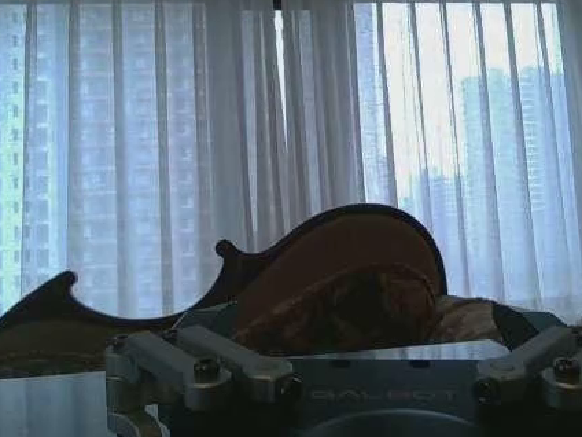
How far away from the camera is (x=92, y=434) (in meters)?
0.46

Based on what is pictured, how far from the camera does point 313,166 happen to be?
101.62 inches

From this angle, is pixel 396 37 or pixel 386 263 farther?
pixel 396 37

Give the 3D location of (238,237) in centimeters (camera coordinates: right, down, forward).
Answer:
(-23.9, 8.3, 253.0)

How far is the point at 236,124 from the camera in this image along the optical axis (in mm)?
2562

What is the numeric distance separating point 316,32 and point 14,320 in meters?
1.79

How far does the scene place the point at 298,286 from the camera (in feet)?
6.09

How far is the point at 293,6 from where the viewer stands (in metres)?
2.62

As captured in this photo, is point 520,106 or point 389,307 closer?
point 389,307

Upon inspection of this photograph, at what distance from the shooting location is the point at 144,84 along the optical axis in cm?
255.1

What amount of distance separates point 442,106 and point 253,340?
5.202ft

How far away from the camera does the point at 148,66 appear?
255.6 centimetres

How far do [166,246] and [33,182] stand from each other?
0.66 meters

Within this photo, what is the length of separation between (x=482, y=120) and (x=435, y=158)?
0.32 m

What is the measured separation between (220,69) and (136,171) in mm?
618

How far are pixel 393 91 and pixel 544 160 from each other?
33.50 inches

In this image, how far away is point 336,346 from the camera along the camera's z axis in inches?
64.33

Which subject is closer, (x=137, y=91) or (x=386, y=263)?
(x=386, y=263)

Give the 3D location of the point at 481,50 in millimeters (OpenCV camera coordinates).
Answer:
(975, -864, 2628)

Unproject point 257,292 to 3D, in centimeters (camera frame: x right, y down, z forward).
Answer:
(-11.3, 25.5, 191.5)

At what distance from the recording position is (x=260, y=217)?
2.55m
